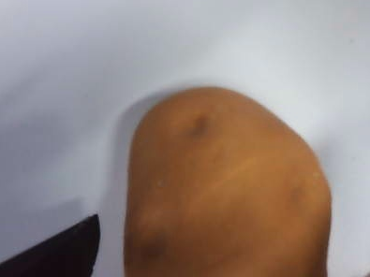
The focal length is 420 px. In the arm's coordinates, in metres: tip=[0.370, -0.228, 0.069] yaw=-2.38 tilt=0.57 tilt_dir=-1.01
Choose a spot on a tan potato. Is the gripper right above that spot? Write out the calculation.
Tan potato: pixel (224, 227)
Going straight down, the gripper lands at: (244, 228)
Error right in the picture ≈ -0.008 m
Error up in the picture ≈ 0.001 m
Picture right, in the arm's axes = (cos(yaw), sin(yaw)) = (cos(-2.38), sin(-2.38)) = (-0.724, -0.690)
Picture up, in the arm's axes = (-sin(yaw), cos(yaw)) = (0.690, -0.724)
Move = error right × picture right + error up × picture up = -0.008 × (-0.724, -0.690) + 0.001 × (0.690, -0.724) = (0.006, 0.005) m
Target = tip + move = (0.370, -0.228) + (0.006, 0.005) = (0.376, -0.223) m
Length of the move = √(0.006² + 0.005²) = 0.008 m
Lined up (within 0.02 m)? 0.008 < 0.02, so yes
